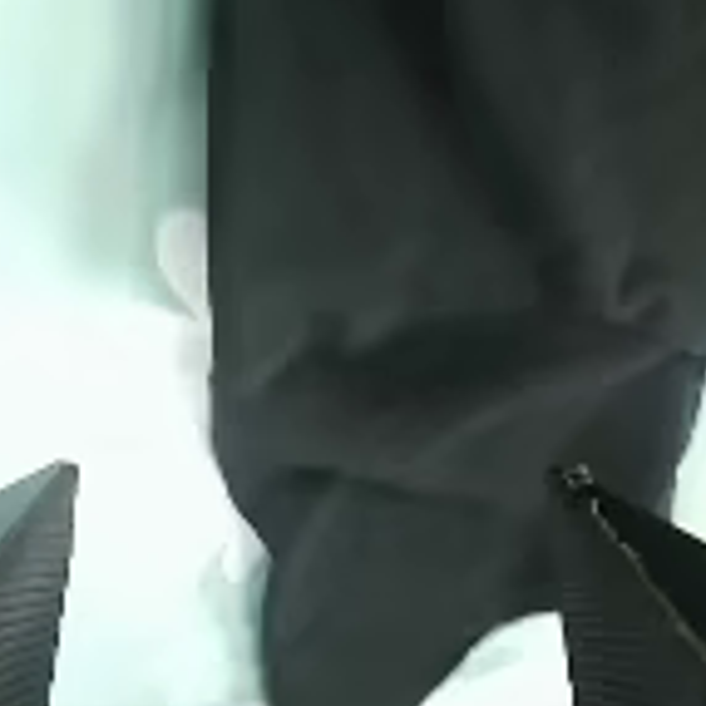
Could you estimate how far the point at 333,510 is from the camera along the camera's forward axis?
29.2cm

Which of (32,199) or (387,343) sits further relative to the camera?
(387,343)

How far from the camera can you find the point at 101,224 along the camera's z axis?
194 millimetres

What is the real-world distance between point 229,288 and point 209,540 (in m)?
0.071

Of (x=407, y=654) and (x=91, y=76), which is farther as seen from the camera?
(x=407, y=654)

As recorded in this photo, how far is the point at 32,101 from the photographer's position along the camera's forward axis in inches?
6.77

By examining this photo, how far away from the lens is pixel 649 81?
276mm

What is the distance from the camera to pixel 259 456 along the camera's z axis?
0.851 ft

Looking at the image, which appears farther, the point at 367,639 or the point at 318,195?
the point at 367,639

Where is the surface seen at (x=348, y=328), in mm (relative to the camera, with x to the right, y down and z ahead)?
(-1, -5, 253)

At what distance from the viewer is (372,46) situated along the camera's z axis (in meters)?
0.210

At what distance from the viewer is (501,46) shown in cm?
22.9

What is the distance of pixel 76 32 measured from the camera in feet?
0.560

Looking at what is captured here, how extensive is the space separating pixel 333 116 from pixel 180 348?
2.05 inches

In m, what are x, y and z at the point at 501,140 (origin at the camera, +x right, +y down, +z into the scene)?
(0.031, -0.045, 0.249)

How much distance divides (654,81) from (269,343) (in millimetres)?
114

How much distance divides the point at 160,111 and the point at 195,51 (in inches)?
0.43

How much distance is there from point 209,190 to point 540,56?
78mm

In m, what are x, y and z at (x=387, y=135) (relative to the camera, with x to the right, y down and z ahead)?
(0.007, -0.042, 0.226)

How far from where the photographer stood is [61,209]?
0.614 ft

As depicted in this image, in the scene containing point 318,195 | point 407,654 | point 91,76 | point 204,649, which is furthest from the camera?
point 407,654

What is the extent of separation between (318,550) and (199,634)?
0.116 ft

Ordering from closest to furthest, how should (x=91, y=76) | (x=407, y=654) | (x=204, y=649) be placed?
(x=91, y=76), (x=204, y=649), (x=407, y=654)
